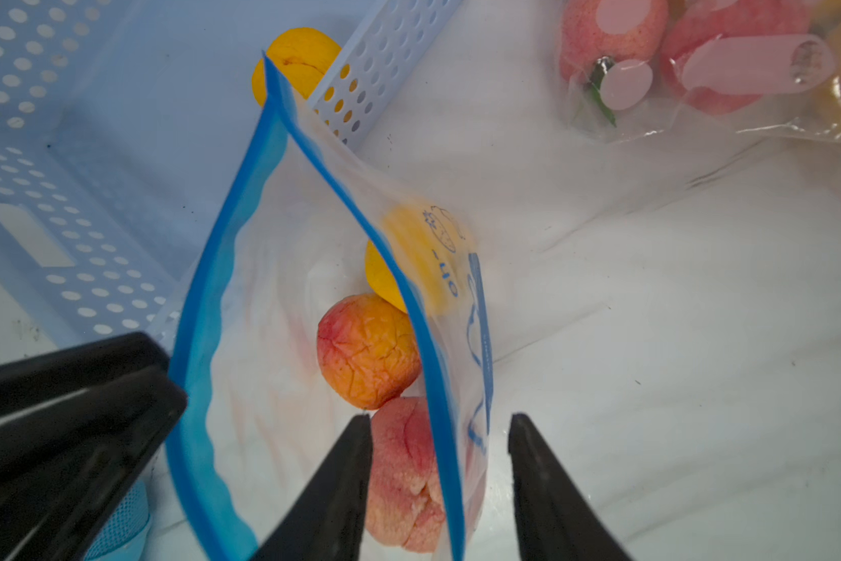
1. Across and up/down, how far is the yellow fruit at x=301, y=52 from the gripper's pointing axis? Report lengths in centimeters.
left by 8.4 cm and up by 9.2 cm
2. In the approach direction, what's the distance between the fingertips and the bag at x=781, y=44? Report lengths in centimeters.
12.0 cm
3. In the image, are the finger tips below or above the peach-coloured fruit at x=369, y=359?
below
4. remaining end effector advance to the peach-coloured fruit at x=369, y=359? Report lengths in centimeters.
6.5 cm
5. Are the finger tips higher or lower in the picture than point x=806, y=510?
higher
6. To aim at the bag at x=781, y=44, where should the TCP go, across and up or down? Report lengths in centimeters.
right by 16.0 cm and up by 9.5 cm
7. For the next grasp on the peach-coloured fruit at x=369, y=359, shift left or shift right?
left
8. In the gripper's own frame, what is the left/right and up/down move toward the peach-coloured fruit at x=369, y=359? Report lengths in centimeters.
left by 3.5 cm and down by 3.6 cm
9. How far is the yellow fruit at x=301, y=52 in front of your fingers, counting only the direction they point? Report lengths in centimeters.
17.0 cm
